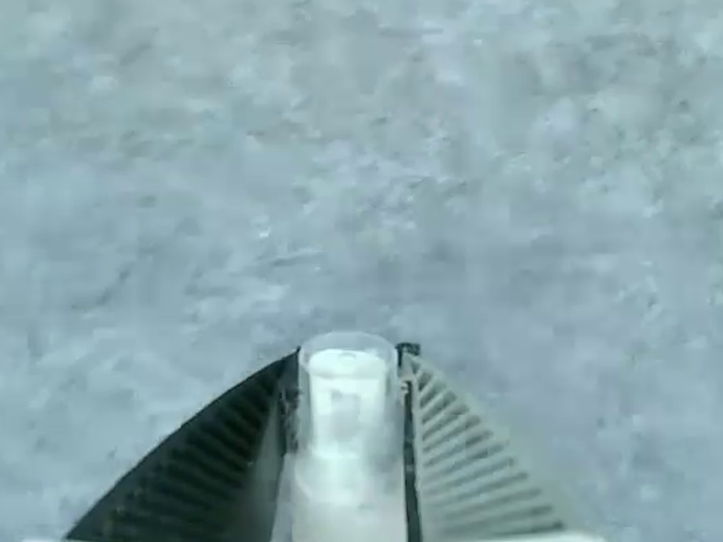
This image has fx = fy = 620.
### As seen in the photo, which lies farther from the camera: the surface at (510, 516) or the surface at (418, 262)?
the surface at (418, 262)

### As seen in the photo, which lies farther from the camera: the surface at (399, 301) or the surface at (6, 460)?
the surface at (6, 460)

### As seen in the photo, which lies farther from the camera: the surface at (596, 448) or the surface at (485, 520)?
the surface at (596, 448)

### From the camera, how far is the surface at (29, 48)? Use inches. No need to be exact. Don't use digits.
five inches

